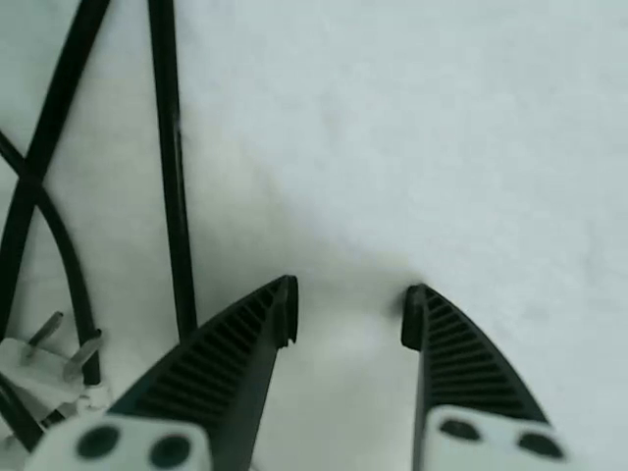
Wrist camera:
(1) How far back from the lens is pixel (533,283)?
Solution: About 131 millimeters.
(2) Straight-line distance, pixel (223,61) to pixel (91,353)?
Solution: About 97 millimeters.
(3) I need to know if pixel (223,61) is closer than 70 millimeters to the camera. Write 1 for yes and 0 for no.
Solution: 0
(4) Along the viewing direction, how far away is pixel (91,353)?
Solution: About 139 millimeters.
